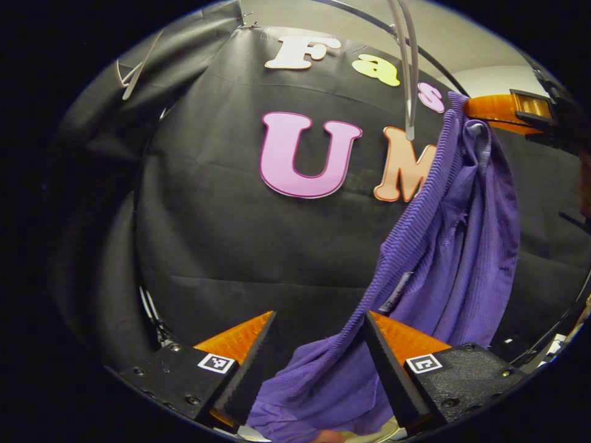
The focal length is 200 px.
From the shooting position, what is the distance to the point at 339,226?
21.99 inches

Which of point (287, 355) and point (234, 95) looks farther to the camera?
point (287, 355)

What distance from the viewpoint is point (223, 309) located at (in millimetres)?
485

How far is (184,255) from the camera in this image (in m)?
0.446

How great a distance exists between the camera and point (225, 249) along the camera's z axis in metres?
0.488

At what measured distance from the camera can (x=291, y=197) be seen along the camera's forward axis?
0.527m

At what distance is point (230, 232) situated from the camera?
490 mm

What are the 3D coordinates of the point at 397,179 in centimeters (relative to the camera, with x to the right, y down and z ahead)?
(32.3, -15.5, 55.7)

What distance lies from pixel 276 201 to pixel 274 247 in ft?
0.460

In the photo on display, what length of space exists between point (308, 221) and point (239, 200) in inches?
7.70

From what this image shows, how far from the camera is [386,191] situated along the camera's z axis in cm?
55.7

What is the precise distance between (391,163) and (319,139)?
0.243 metres

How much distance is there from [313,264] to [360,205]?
245 mm

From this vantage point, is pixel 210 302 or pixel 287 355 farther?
pixel 287 355

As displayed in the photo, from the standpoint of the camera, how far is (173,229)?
43.6 cm

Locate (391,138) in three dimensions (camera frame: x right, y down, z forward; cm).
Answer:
(29.8, -31.0, 52.5)

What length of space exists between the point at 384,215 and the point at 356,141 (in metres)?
0.282

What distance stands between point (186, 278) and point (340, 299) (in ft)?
1.520

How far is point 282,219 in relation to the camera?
0.528 m

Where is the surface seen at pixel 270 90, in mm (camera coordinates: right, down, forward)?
(-97, -468, 491)
